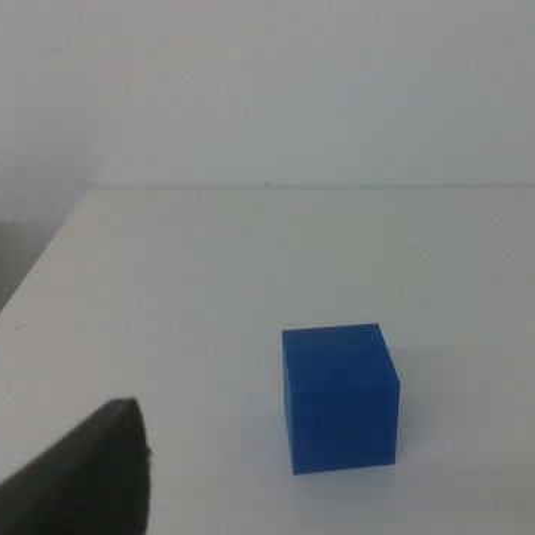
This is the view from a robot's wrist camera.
Along the gripper's pointing direction, the blue cube at pixel (x=339, y=393) lies ahead of the fingertips by 6.5 inches.
